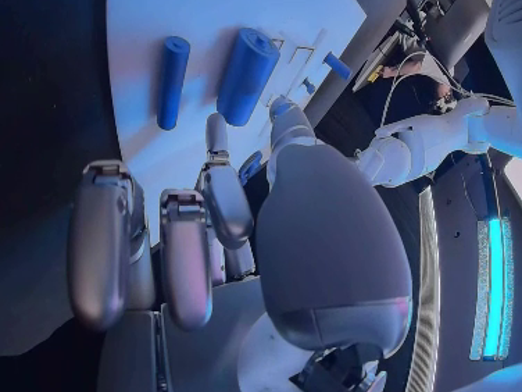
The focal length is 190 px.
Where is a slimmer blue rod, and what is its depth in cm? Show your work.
Location: (172, 82)
Opposite edges: (167, 130), (177, 36)
Size in pixels = sqrt((177 - 167)^2 + (130 - 36)^2) = 95 px
Actual size: about 4.9 cm
Depth = focal length * actual size / size in pixels = 190 * 4.9 / 95 = 9.8 cm
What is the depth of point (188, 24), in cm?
8.9
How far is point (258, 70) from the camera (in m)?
0.118
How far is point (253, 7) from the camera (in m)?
0.110
